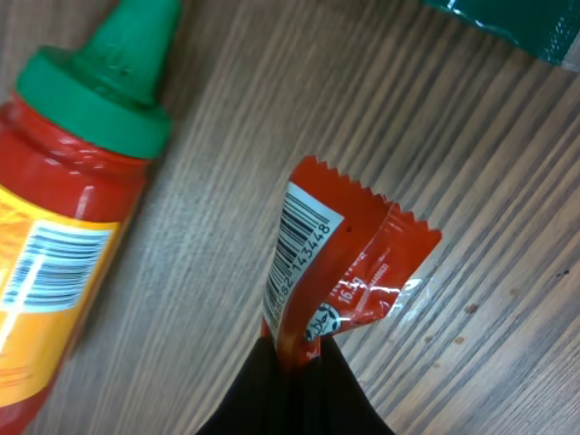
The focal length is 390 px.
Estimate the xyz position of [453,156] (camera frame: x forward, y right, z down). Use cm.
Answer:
(14.4, 6.1, -2.3)

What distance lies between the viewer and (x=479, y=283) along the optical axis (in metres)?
0.167

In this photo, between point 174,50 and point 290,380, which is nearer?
point 290,380

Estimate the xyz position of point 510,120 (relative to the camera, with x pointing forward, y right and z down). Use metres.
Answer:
(0.138, 0.079, -0.035)

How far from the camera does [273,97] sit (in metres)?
0.135

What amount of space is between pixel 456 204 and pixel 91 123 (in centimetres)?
12.8

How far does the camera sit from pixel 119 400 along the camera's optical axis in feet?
0.638

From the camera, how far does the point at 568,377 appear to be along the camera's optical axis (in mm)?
190

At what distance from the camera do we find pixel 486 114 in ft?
0.451

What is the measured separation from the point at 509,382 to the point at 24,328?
0.208 metres

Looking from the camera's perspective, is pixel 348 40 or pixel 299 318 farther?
pixel 348 40

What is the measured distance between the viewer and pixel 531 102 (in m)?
0.136

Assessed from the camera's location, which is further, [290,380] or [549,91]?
[549,91]

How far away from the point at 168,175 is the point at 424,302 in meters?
0.119

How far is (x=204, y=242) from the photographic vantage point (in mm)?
158

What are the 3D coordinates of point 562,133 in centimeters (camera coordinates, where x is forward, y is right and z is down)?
(14.0, 10.0, -3.1)

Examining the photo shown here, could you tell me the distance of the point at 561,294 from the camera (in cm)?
16.9

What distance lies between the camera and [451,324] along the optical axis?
0.577 feet

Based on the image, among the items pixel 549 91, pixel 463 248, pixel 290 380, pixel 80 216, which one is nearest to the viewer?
pixel 290 380

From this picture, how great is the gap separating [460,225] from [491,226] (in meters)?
0.012

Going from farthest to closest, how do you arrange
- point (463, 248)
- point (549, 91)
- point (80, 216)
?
1. point (463, 248)
2. point (549, 91)
3. point (80, 216)

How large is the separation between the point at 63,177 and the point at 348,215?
7.5 cm

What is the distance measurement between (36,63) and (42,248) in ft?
0.159
